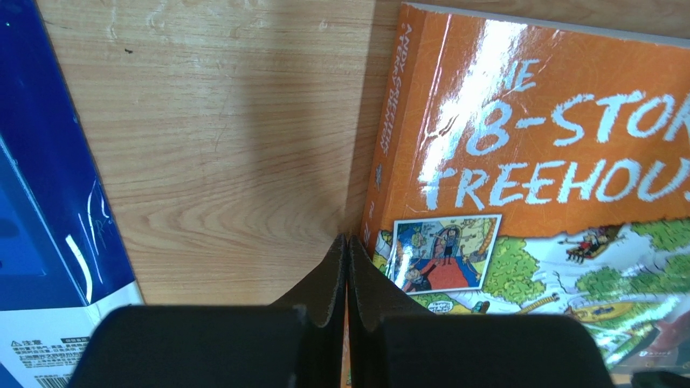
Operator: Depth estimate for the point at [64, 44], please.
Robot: roughly 3.8 in
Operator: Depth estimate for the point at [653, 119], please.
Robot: roughly 4.1 in
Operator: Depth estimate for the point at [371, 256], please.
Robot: roughly 5.2 in
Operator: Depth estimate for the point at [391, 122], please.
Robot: roughly 4.4 in
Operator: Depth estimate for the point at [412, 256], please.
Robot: roughly 5.1 in
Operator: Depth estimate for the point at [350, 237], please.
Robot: roughly 5.9 in
